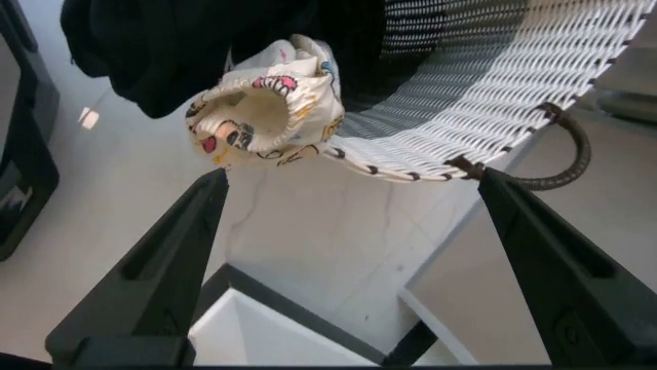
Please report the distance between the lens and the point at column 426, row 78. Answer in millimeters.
Approx. 581 millimeters.

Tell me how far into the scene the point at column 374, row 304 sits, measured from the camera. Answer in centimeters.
Approx. 107.5 centimeters.

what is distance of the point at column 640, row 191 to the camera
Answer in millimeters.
Approx. 787 millimeters.

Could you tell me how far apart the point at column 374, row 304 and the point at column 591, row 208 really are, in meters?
Approx. 0.668 meters.

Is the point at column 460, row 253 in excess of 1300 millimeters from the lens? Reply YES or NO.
NO.

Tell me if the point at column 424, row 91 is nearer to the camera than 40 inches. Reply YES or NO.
YES.

